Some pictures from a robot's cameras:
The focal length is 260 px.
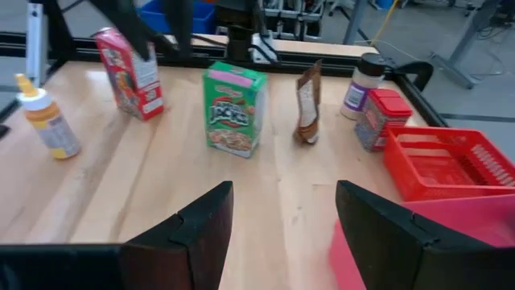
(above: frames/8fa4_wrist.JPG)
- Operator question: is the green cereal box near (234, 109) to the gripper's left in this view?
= yep
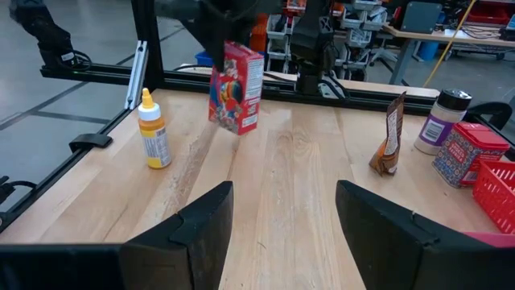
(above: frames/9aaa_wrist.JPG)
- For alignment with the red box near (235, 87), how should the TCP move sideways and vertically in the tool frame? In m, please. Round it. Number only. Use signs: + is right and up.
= [-0.05, 0.00]
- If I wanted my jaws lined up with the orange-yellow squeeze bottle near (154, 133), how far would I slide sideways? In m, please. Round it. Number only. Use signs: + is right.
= -0.15
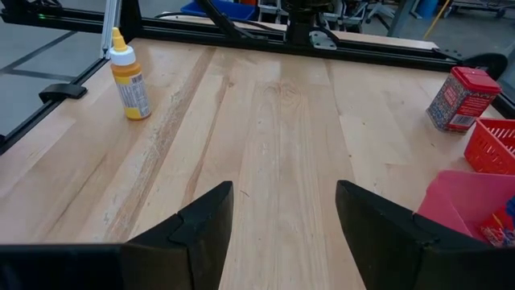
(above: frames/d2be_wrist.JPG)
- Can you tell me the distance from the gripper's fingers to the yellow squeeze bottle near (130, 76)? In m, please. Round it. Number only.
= 0.29
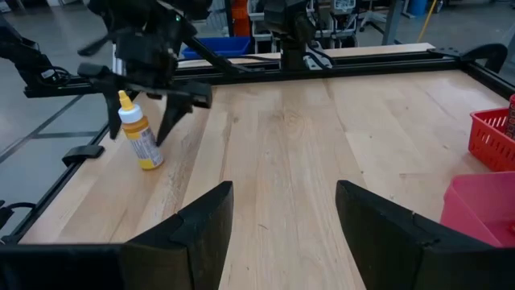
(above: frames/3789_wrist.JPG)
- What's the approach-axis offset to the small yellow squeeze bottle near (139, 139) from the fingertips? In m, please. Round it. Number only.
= 0.24
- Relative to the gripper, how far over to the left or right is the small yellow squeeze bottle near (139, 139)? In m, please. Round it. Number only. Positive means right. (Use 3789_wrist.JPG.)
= -0.17
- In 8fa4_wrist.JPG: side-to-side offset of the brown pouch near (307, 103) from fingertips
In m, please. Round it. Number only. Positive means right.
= 0.06
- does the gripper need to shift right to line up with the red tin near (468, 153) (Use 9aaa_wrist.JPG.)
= yep
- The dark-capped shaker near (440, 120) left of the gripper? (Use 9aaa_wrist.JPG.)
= nope
